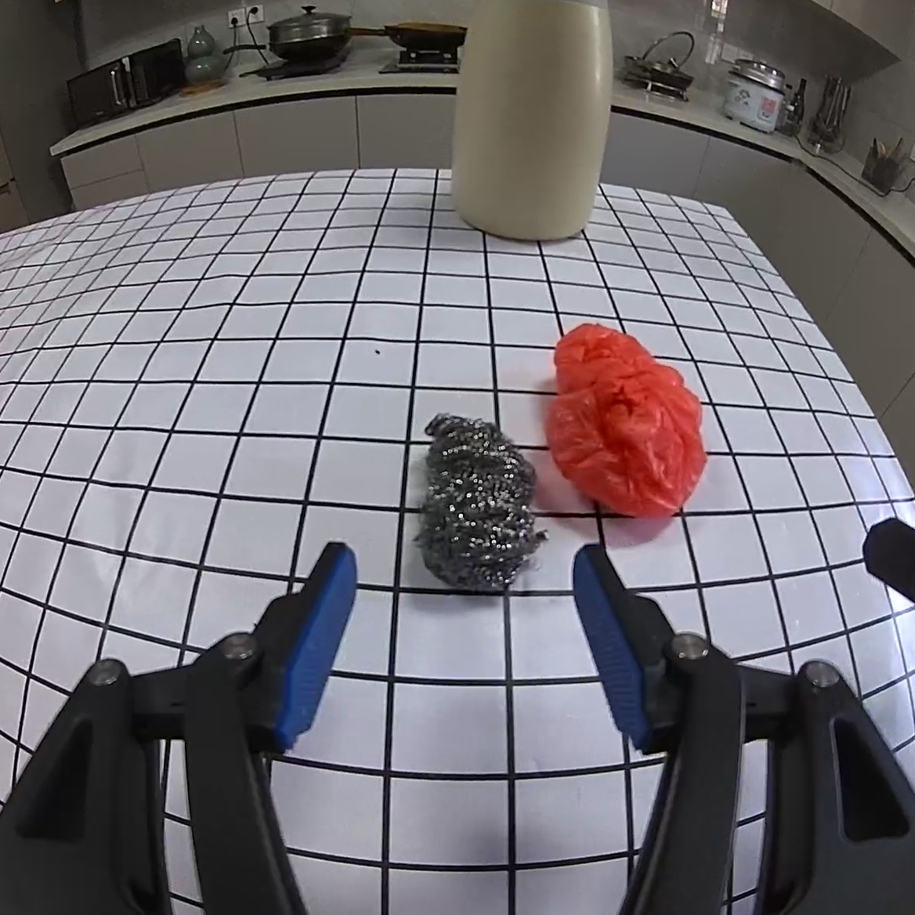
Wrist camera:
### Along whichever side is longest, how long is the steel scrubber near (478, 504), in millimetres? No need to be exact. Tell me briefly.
close to 70 mm

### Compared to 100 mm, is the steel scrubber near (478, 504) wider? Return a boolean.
False

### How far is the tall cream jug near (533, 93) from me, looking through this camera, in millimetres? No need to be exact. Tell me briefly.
Maybe 280 mm.

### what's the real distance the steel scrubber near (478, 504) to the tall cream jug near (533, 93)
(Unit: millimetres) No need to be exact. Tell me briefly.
About 293 mm apart.

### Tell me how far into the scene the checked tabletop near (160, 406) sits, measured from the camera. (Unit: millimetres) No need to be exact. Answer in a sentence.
It's roughly 247 mm from the lens.

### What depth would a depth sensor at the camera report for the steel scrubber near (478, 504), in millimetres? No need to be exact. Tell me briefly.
Estimated at 178 mm.

